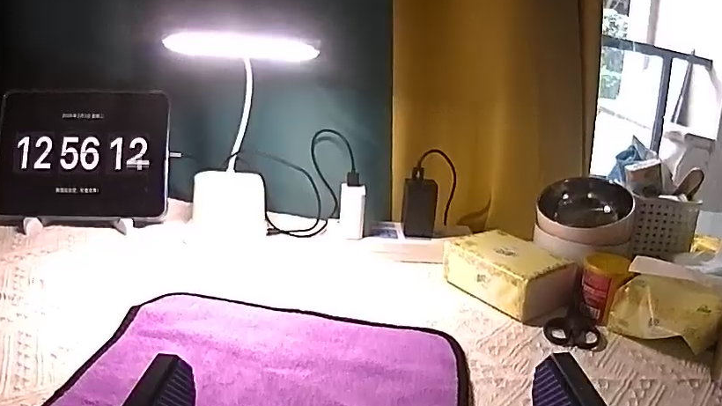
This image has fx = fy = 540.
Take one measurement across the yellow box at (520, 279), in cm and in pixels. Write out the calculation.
True size ≈ 15.2 cm
Opposite edges: (444, 243), (567, 302)
Size in the image = sqrt((567 - 444)^2 + (302 - 243)^2) = 136 px
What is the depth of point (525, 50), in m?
0.616
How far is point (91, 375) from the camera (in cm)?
37.4
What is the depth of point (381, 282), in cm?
60.1
